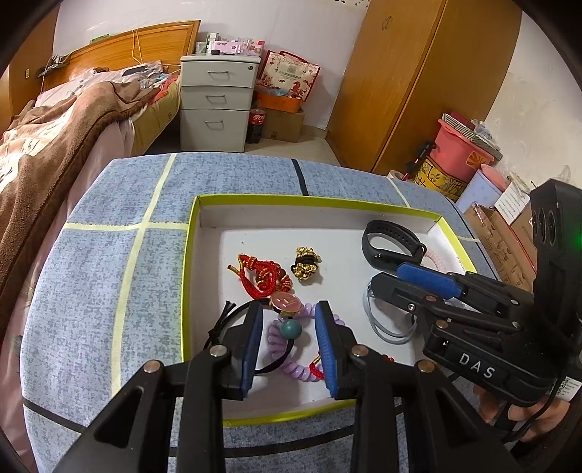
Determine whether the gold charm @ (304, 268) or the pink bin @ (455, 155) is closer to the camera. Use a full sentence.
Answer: Comparing how far the gold charm @ (304, 268) and the pink bin @ (455, 155) are from the camera, the nearer is the gold charm.
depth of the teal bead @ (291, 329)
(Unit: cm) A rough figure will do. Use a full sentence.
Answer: Along the camera's viewing axis, the teal bead @ (291, 329) is 13 centimetres out.
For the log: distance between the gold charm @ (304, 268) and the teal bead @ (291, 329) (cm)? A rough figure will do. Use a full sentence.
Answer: Measured in 3D, the distance from the gold charm @ (304, 268) to the teal bead @ (291, 329) is 5 centimetres.
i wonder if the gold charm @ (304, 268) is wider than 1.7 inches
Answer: no
